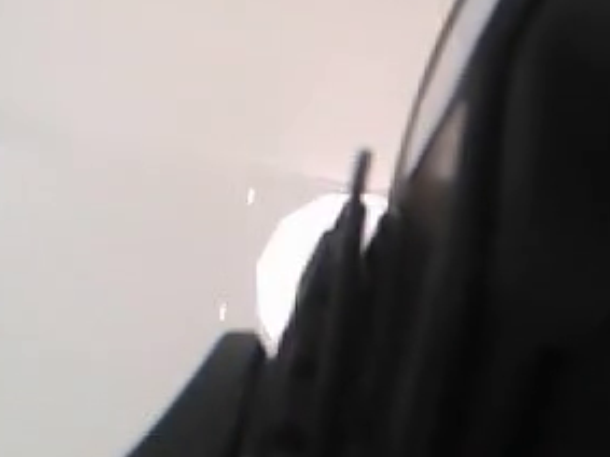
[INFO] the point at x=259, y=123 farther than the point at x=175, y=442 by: 777 millimetres
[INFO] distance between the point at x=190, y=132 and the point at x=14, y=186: 165 millimetres
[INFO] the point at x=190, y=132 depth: 888 millimetres
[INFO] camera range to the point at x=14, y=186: 933 millimetres
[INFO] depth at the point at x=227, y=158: 882 millimetres
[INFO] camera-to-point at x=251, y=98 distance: 871 millimetres
